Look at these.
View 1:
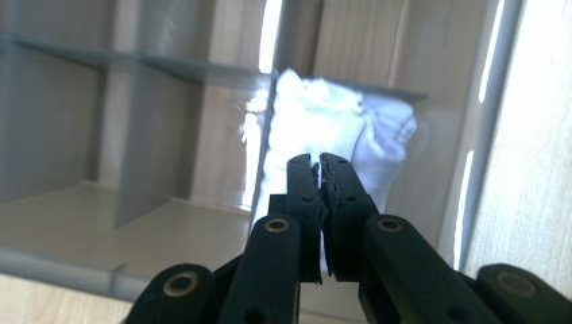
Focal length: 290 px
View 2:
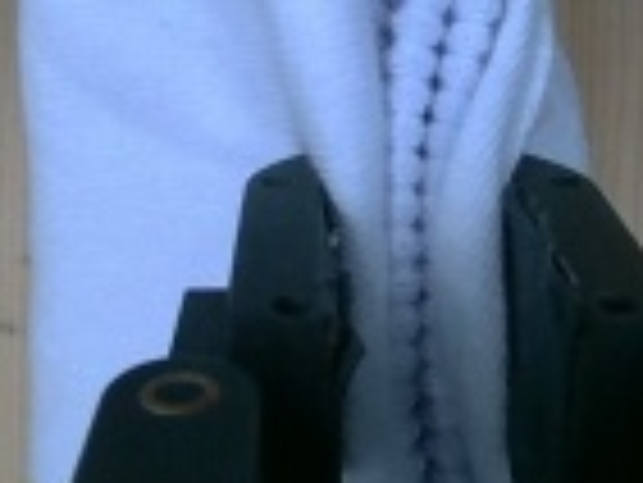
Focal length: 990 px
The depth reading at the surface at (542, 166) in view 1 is 15 cm.
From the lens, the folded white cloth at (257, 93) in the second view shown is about 11 cm away.
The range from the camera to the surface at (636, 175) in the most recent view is 24 cm.
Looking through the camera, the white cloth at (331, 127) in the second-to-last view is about 10 cm away.
